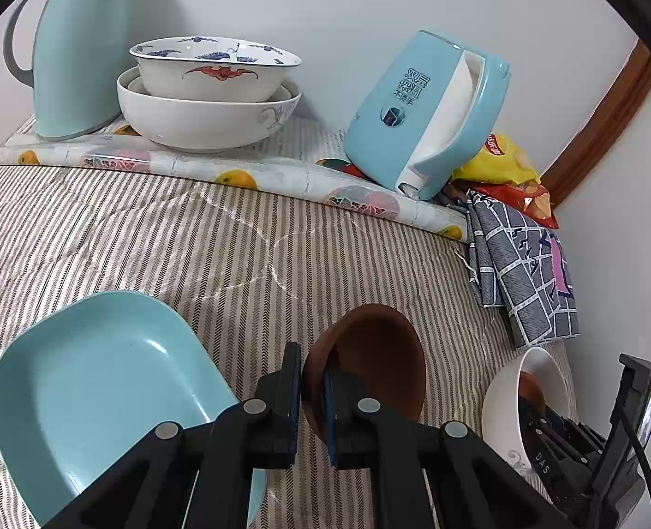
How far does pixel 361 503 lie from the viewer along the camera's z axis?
13.8cm

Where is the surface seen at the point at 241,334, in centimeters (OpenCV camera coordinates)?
(-5.5, 4.7, 17.9)

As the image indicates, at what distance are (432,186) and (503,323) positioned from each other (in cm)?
19.2

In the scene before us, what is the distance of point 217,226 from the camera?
219 mm

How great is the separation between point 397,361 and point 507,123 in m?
0.52

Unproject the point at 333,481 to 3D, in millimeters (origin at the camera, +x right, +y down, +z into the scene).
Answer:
(8, 139, 144)

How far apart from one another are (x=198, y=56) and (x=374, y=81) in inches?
9.74

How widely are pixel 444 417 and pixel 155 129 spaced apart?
1.140ft

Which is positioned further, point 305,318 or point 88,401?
point 305,318

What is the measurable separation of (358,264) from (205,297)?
0.446 feet

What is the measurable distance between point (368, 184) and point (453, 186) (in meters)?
0.18

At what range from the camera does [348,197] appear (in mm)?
271

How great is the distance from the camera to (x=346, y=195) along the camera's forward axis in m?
0.27

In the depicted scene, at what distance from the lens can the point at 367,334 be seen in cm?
13.1

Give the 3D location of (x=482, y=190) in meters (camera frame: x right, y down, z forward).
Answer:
(0.246, -0.117, 0.386)

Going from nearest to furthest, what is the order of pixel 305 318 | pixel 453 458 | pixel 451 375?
pixel 453 458, pixel 305 318, pixel 451 375

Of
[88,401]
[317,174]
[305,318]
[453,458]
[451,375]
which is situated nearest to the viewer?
[453,458]

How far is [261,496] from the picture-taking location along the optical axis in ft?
0.31

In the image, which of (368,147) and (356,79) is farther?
(356,79)

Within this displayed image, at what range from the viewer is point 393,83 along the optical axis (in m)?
0.27

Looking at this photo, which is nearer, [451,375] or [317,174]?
[451,375]

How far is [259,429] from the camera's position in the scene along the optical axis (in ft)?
0.22

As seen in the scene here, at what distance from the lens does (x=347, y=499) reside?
0.452 feet
